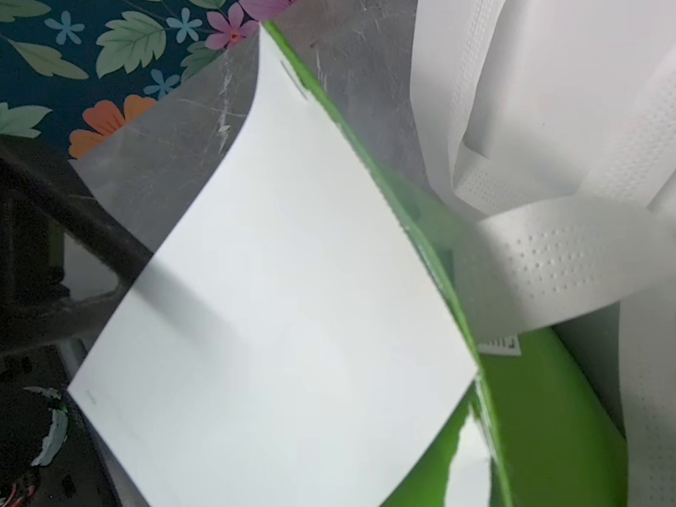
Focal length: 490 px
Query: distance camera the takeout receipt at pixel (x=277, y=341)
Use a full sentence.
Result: Seen from the camera, the takeout receipt at pixel (x=277, y=341) lies at a depth of 13.2 centimeters.
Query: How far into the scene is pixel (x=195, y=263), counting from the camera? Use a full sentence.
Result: Pixel (x=195, y=263) has a depth from the camera of 15.3 centimeters.
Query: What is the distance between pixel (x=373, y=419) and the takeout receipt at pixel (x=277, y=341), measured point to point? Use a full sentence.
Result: The Euclidean distance from pixel (x=373, y=419) to the takeout receipt at pixel (x=277, y=341) measures 3.3 centimeters.
